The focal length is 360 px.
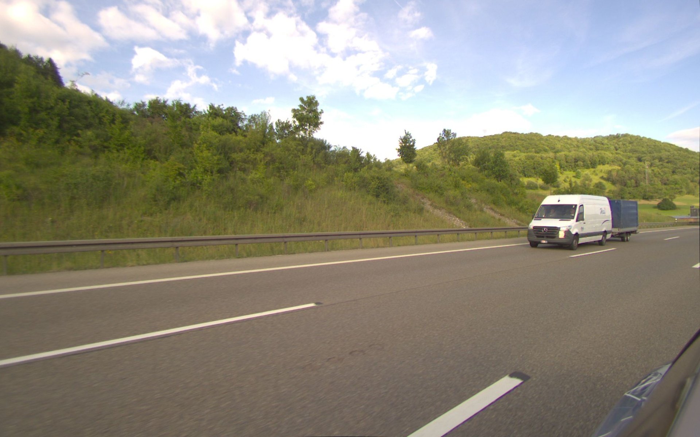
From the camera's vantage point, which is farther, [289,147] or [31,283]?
[289,147]

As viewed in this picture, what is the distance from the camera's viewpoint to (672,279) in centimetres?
857

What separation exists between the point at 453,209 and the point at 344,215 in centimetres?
1385

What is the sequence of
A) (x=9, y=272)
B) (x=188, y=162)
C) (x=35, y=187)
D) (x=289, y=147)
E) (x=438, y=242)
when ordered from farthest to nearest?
(x=289, y=147) → (x=188, y=162) → (x=438, y=242) → (x=35, y=187) → (x=9, y=272)

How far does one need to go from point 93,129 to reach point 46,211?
29.1 ft

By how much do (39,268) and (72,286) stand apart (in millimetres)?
4068

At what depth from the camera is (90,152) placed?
20.2 m

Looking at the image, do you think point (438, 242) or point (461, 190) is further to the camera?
point (461, 190)

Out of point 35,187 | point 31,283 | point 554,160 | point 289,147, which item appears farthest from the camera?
point 554,160

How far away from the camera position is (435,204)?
3306 centimetres

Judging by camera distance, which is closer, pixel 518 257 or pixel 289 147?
pixel 518 257

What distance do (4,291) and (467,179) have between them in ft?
147

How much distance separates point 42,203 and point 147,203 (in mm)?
3821

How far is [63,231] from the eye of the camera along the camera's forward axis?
12.8 m

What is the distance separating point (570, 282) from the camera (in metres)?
8.05

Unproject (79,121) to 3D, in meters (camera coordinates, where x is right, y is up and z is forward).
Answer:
(-15.21, 5.12, 20.71)

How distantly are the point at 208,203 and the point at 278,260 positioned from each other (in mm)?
9542

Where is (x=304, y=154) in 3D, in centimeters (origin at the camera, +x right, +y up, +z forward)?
(-349, 487, 3078)

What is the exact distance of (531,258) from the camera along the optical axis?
1258cm

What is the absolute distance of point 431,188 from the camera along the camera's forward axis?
36825 mm

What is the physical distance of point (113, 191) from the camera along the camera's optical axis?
17153mm

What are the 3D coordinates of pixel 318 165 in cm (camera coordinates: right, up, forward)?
(-236, 417, 3214)

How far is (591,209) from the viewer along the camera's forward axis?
17.5 m
